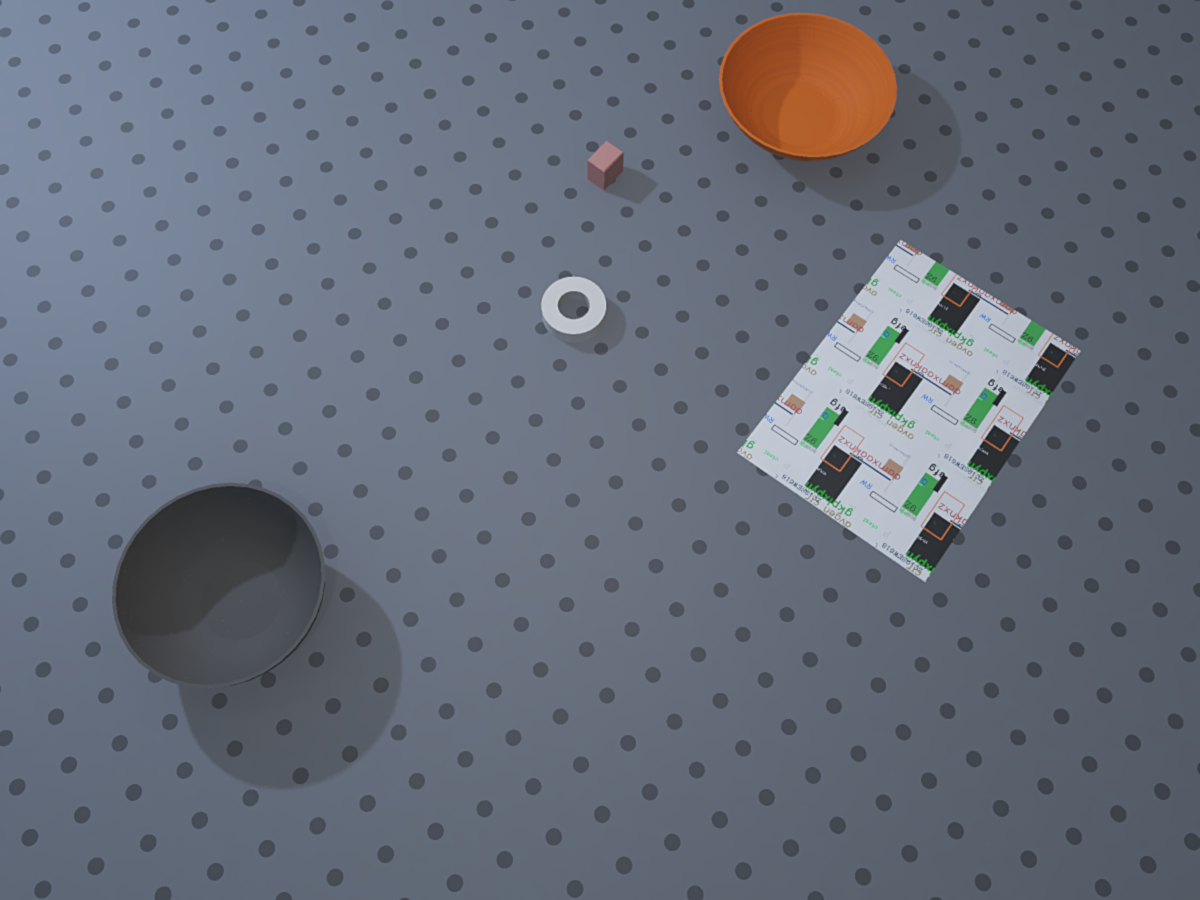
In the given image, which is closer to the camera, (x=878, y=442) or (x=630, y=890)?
(x=630, y=890)

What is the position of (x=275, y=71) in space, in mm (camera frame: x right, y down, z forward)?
(-356, -416, 1242)

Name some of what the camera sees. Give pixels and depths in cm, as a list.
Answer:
- bowl (218, 585): 102.7 cm
- block (605, 165): 115.9 cm

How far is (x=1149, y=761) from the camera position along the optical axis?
0.981 meters

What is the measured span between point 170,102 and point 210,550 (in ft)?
1.703

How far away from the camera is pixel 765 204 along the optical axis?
1.185 m

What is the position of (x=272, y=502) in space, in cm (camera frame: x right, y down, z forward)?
(-29.0, 4.7, 100.3)

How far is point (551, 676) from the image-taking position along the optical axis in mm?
1003

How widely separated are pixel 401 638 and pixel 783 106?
2.271ft

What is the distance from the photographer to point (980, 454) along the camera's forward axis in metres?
1.084

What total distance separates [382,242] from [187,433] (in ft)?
0.898

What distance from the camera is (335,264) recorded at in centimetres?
115.4

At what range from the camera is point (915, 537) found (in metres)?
1.053

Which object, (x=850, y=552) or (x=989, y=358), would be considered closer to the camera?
(x=850, y=552)

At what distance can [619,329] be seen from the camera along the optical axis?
1130 millimetres

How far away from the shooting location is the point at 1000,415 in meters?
1.099

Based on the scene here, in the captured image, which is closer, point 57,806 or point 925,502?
point 57,806

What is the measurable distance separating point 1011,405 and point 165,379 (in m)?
0.826
